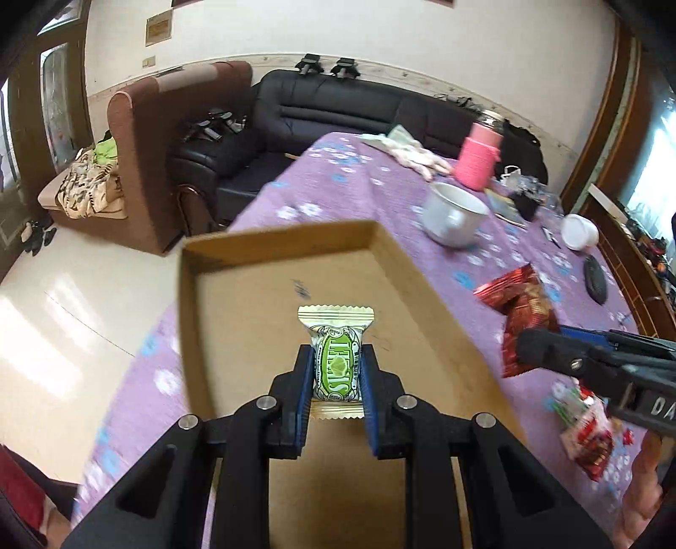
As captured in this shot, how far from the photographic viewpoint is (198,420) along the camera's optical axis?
6.5 centimetres

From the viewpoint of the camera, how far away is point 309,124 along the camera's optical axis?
4.041 ft

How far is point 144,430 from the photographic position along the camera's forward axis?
12.8cm

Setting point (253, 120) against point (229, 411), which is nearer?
point (229, 411)

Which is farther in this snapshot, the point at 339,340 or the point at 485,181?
the point at 485,181

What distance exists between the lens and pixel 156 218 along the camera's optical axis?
1.033 metres

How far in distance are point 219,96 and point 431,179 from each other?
1288 mm

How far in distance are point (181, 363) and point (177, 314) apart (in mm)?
38

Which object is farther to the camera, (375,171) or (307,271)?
(375,171)

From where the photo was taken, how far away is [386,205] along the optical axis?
366mm

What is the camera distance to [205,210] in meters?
1.112

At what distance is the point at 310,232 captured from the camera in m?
0.250

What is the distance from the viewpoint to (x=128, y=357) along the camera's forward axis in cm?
81.2

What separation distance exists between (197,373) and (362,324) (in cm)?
12.4

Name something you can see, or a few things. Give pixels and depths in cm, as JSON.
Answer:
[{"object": "green candy", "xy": [336, 363], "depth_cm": 10.9}, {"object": "cardboard tray", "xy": [198, 321], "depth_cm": 19.5}]

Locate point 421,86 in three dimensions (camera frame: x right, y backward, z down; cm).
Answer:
(51.1, -116.9, -119.0)

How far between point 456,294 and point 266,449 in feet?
0.873

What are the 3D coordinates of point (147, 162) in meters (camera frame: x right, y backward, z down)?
(-0.819, -0.814, -0.527)
